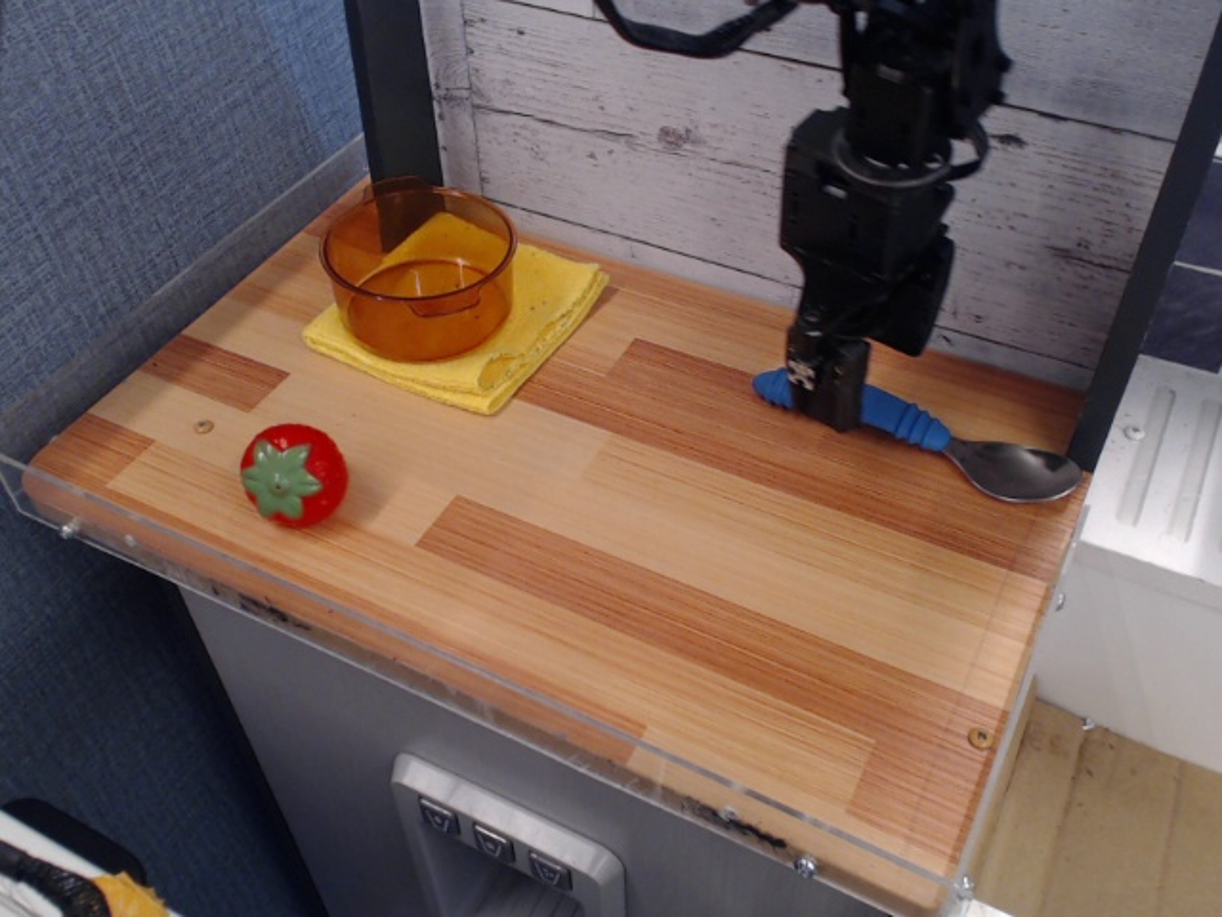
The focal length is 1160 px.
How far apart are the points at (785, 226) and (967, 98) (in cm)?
8.5
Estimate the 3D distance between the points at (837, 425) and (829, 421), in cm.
0.9
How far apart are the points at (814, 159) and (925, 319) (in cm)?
10.1
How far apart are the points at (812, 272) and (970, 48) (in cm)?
9.9
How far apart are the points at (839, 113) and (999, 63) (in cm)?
5.9
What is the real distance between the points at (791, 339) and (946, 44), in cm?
11.2
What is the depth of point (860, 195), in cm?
40.1
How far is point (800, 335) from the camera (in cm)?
42.4
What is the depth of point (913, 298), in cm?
46.9
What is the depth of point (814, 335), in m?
0.41
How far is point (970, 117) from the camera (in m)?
0.38
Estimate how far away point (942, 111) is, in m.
0.38
